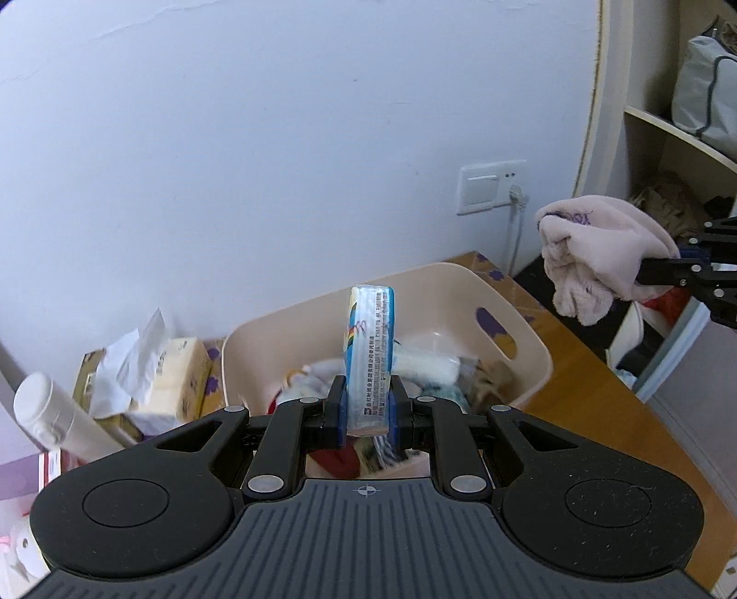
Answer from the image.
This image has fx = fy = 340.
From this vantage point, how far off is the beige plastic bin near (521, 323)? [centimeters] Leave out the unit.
36.1
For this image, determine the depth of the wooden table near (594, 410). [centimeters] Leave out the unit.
39.8
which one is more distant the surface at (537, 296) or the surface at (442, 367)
surface at (537, 296)
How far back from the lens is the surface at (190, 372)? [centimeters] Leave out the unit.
39.8
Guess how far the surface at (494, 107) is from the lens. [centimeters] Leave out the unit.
46.7
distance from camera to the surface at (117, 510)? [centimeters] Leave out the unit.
4.3
